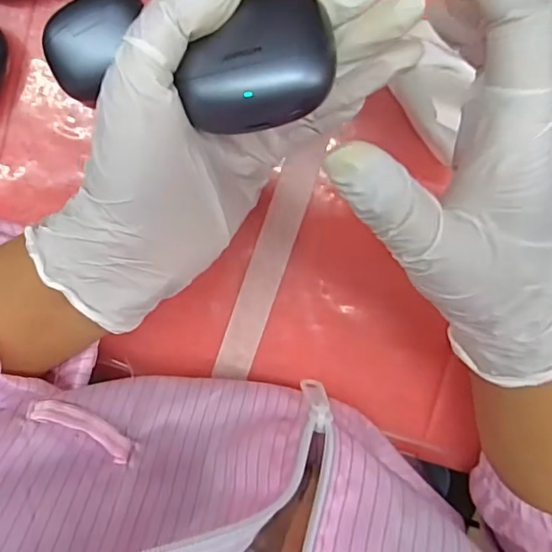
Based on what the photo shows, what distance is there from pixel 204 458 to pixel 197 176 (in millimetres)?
123

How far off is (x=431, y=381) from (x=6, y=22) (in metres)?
0.307

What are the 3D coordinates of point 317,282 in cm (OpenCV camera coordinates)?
(2.0, 0.2, 31.0)

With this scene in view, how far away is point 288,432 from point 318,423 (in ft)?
0.049

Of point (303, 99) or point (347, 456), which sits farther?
point (347, 456)

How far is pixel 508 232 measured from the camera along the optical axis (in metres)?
0.195

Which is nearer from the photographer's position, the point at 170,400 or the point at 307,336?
the point at 170,400

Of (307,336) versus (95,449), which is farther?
(307,336)

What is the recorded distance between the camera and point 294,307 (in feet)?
1.021

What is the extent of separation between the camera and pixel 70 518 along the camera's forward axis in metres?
0.190

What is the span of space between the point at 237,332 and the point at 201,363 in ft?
0.090

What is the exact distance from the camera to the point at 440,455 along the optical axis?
336 mm

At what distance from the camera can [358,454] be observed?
0.241 m

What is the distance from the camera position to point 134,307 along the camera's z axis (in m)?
0.208

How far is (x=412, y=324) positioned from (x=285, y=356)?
0.231ft

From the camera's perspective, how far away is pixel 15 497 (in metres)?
0.185

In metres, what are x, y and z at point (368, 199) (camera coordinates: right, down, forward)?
(0.027, -0.025, 0.178)

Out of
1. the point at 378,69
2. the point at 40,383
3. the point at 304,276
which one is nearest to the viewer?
the point at 378,69

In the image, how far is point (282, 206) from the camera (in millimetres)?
298

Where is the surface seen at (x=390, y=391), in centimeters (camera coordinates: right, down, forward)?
(5.9, 6.2, 32.6)

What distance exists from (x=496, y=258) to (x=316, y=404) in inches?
4.01

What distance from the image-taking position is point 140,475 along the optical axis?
21.8 centimetres

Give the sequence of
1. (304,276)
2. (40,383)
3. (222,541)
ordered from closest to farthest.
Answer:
(222,541) → (40,383) → (304,276)
